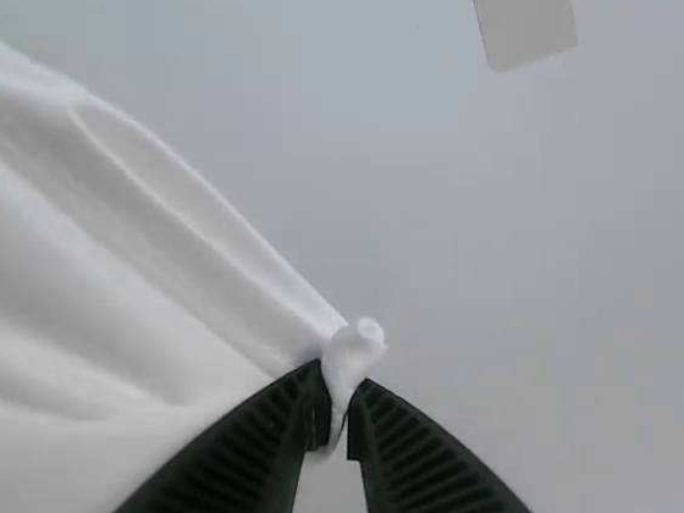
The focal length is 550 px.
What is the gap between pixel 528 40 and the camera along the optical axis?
0.352 meters

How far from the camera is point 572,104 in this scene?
36.0 cm

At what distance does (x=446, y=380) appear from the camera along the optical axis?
0.394 metres

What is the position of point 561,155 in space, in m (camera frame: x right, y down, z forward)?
(0.147, -0.068, 0.364)

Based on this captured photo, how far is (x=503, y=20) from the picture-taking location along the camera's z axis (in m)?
0.349

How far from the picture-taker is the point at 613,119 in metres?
0.358

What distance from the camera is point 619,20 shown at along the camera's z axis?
0.345 metres

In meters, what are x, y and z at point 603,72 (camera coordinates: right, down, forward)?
(0.171, -0.120, 0.354)

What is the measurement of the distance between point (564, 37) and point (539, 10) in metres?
0.024

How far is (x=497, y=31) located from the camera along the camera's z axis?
13.80 inches

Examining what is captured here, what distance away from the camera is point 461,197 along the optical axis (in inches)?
14.55

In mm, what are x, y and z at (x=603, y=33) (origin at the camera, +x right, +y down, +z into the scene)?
(167, -142, 348)

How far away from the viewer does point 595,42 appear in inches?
13.76
